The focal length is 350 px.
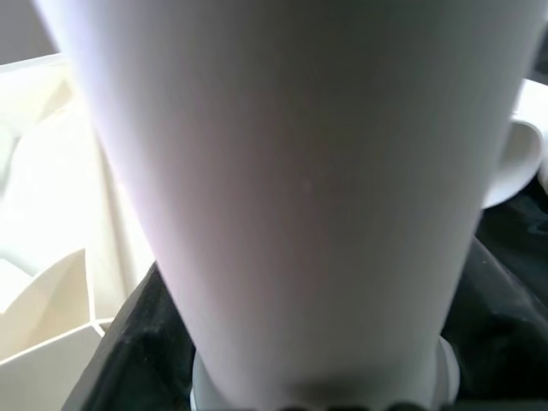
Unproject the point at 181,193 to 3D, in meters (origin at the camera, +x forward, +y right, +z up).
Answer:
(0.054, -0.014, 0.001)

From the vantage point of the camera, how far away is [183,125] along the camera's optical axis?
48 mm

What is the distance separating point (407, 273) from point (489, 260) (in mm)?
20

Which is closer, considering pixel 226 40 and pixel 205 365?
pixel 226 40

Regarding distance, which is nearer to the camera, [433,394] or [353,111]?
[353,111]

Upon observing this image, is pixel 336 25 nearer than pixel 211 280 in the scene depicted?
Yes

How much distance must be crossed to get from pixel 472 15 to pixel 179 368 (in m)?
0.071

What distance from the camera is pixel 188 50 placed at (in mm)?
43

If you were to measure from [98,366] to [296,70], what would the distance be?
0.188 feet

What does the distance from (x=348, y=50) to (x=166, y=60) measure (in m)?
0.023

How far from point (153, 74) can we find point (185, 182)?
16 millimetres

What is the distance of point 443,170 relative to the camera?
0.052 meters

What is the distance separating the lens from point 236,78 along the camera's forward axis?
44mm

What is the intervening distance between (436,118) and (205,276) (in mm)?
44

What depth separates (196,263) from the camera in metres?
0.060

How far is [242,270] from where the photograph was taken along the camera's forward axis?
5.8 cm

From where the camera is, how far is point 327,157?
0.159 ft

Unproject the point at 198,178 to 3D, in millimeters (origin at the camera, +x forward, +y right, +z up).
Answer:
(51, -11, 3)

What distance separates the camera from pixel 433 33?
4.2 centimetres

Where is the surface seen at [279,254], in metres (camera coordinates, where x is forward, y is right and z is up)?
(0.056, 0.001, -0.009)

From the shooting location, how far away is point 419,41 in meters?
0.042
